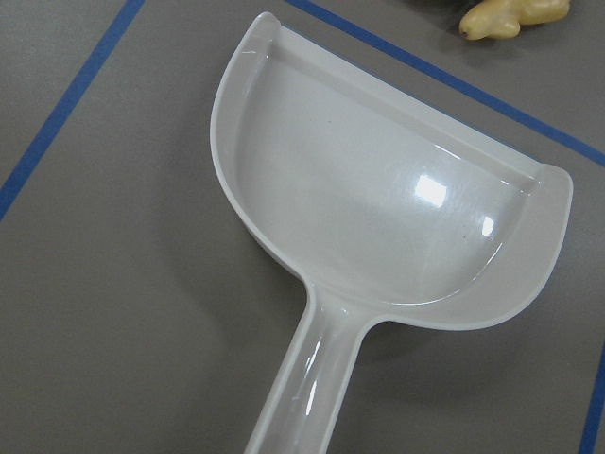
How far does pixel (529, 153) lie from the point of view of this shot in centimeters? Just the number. 32.5
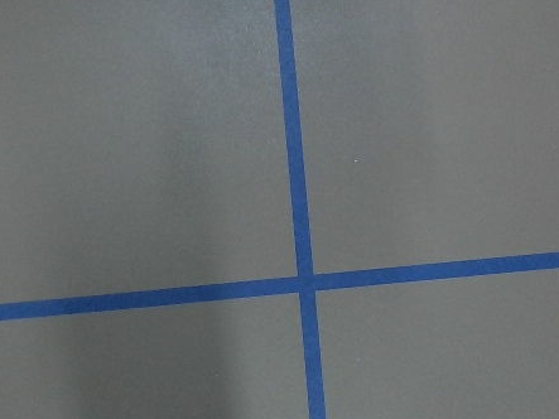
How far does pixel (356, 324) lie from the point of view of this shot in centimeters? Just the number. 35.4
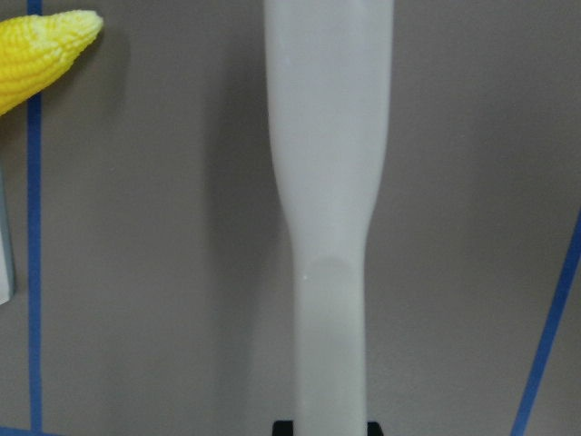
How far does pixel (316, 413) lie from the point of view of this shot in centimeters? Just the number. 12.7
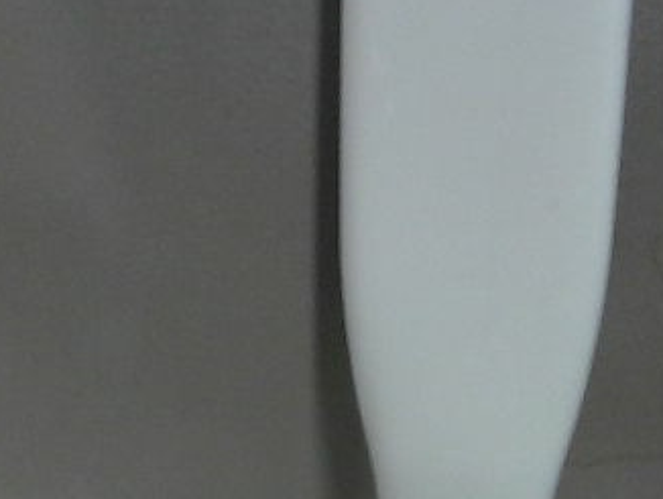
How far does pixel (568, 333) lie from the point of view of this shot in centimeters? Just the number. 14.6
